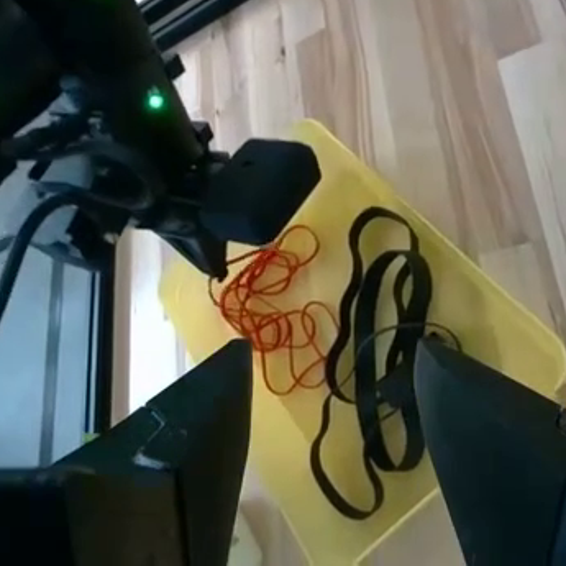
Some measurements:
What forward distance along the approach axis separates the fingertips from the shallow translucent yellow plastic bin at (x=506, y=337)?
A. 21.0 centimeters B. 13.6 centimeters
A. 21.0 centimeters
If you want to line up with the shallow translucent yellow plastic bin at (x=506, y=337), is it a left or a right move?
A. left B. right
B. right
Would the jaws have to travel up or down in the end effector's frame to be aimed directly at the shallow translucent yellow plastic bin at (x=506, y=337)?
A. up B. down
B. down
